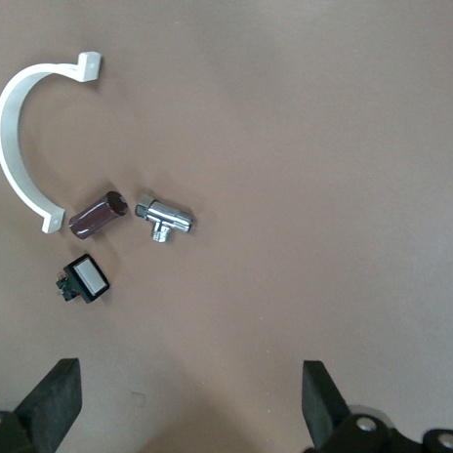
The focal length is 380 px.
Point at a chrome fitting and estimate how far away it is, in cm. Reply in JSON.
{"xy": [162, 218], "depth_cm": 38.5}
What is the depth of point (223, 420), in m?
0.48
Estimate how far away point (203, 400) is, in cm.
47.5
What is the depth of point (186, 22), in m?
0.33
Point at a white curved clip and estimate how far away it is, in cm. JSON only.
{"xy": [18, 147], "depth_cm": 42.7}
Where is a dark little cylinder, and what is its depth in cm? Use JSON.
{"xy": [98, 213], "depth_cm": 39.7}
